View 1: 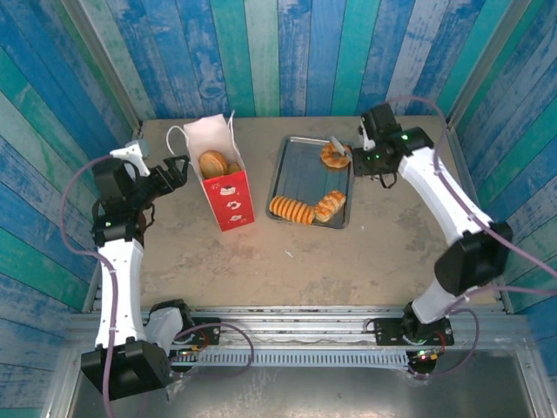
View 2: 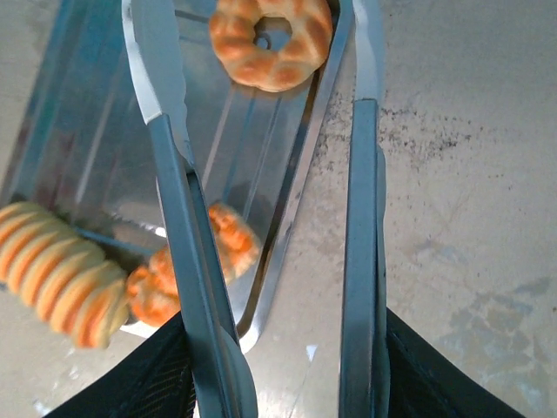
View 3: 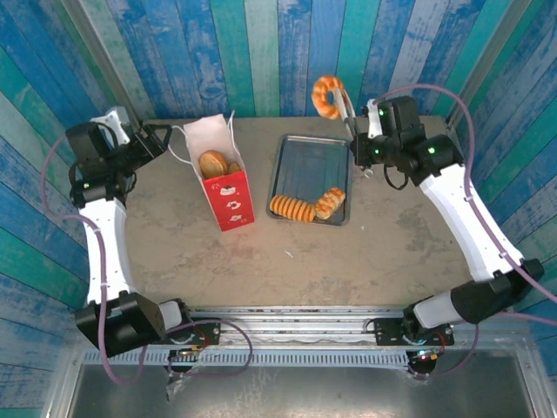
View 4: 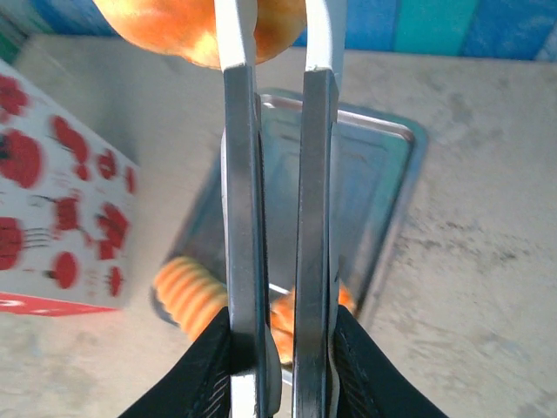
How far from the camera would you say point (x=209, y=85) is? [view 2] 31.1 cm from the camera.
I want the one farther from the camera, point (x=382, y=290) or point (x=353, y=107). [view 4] Point (x=353, y=107).
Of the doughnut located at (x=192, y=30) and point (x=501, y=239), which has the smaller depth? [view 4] That would be the doughnut located at (x=192, y=30).
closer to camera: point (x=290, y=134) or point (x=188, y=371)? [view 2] Point (x=188, y=371) is closest.
